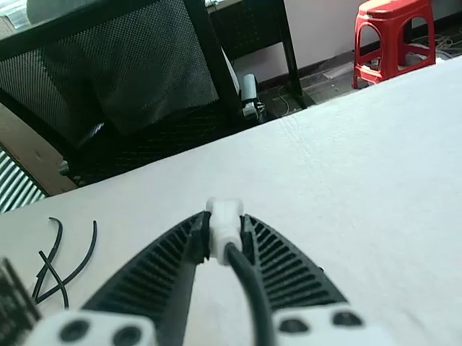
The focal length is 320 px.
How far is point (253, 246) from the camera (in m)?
0.11
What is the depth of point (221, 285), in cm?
27.9
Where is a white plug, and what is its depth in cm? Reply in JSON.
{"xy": [227, 210], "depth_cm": 13.1}
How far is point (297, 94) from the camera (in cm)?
209.7
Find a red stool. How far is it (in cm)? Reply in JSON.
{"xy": [387, 16], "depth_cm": 149.1}
